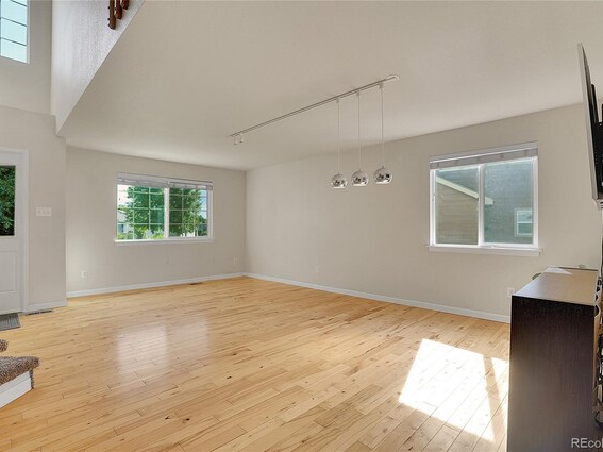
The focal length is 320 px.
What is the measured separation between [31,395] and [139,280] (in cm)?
411

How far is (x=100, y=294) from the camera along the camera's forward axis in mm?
5718

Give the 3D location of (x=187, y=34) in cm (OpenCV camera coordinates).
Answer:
(-82, -137, 227)

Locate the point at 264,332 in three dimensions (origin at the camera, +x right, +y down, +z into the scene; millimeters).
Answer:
(-439, 1249, 3720)

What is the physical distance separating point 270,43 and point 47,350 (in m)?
3.58

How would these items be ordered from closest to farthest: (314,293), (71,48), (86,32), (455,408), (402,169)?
(455,408), (86,32), (71,48), (402,169), (314,293)

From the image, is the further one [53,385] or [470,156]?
[470,156]

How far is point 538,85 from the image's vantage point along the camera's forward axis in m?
3.07

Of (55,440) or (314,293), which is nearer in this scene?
(55,440)

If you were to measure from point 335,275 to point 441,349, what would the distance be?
2.90 metres

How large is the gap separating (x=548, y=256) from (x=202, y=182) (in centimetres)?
631

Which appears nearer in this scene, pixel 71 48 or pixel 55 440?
pixel 55 440

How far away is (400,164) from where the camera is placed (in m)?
5.02

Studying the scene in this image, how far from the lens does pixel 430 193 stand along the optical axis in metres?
4.69

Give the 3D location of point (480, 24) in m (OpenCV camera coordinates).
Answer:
(1.20, -1.35, 2.14)

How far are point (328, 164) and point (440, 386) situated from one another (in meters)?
4.39

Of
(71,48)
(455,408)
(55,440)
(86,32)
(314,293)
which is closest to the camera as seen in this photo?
(55,440)

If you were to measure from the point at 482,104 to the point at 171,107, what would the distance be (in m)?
3.53

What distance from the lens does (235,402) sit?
7.28ft

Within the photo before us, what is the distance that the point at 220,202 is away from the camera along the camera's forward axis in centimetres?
747

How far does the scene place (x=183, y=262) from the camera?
6845mm

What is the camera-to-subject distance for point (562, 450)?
56.4 inches

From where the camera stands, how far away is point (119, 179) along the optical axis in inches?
236
